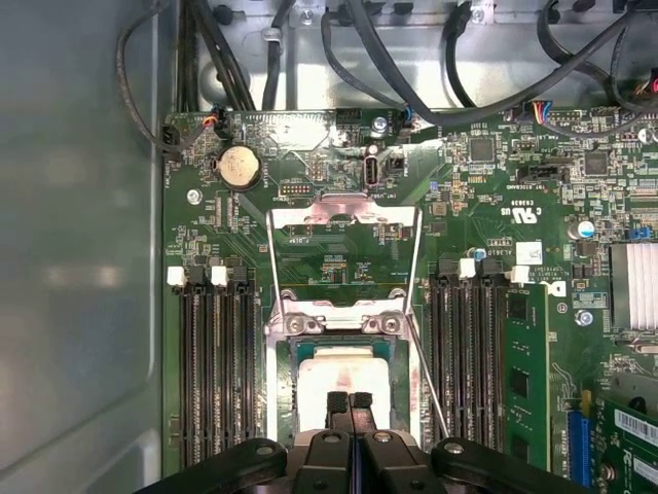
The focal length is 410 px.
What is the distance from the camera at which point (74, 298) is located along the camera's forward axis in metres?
0.140

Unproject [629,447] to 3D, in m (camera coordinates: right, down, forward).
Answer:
(0.123, 0.079, 0.164)

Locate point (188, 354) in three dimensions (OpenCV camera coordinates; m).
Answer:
(-0.067, 0.050, 0.198)

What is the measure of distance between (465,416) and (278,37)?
0.219 m

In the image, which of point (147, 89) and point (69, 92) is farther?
point (147, 89)

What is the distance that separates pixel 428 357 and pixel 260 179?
0.399ft

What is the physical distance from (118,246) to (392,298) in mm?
124

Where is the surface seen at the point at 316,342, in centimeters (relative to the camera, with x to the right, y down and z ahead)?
(-0.5, 4.4, 19.7)

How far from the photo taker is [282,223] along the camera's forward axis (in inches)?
7.96

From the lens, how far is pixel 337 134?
0.680 ft

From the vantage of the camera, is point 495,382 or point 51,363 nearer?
point 51,363

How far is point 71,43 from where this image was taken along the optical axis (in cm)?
14.1

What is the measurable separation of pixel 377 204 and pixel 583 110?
11.6 cm

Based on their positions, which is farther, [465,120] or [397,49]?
[397,49]

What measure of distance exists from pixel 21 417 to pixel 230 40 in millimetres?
203

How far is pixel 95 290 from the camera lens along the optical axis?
0.501 ft

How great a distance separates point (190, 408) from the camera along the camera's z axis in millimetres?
198

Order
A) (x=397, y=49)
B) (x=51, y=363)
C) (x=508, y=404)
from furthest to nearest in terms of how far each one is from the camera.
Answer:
(x=397, y=49) → (x=508, y=404) → (x=51, y=363)

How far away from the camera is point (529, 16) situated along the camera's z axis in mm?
224

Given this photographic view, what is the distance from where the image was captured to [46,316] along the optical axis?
0.126 metres

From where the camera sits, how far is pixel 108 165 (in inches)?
6.43

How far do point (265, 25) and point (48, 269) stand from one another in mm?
173

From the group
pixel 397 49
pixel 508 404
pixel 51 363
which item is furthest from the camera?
pixel 397 49
